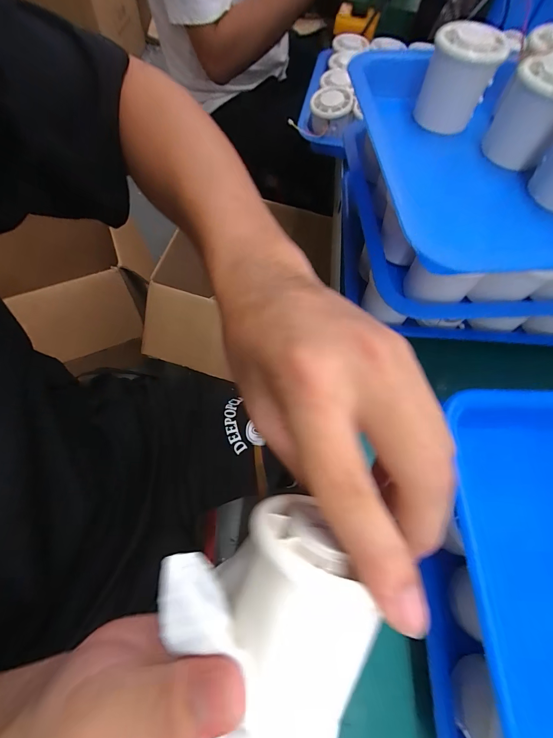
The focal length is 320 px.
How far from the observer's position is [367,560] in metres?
0.10

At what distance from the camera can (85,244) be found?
2.550 feet

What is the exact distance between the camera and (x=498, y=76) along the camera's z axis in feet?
0.89

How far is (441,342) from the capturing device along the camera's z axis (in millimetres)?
325

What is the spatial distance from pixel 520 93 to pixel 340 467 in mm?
339

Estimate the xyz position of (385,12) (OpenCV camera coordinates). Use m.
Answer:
(0.209, -0.680, 0.620)

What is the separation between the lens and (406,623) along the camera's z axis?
95mm

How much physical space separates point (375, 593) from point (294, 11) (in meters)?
0.91

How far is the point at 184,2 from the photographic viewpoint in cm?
56.7

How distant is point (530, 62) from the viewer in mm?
252

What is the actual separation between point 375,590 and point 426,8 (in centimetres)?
83.8

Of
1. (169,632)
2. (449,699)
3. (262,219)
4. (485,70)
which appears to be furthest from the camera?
(485,70)

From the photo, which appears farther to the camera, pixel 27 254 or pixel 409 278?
pixel 27 254

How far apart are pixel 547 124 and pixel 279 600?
1.191 feet

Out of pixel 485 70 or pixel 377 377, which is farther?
pixel 485 70

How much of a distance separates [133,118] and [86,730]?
1.009 ft

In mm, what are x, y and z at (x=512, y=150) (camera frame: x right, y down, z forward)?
(199, -184, 273)

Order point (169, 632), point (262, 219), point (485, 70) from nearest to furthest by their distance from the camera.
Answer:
1. point (169, 632)
2. point (262, 219)
3. point (485, 70)

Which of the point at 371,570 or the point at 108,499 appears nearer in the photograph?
the point at 371,570

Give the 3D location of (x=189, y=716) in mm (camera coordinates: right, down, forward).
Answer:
(-27, 109, 102)

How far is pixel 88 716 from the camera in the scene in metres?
0.11

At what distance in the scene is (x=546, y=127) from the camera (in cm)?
24.9

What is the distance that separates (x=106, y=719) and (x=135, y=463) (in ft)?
0.95
